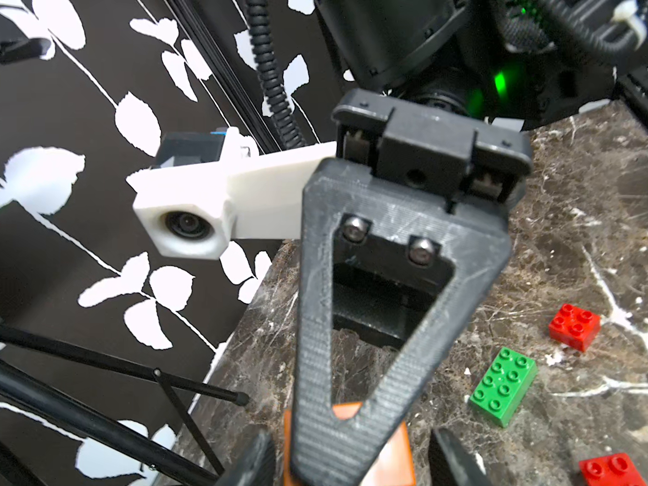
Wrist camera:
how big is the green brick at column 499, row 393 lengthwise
6.3 cm, roughly.
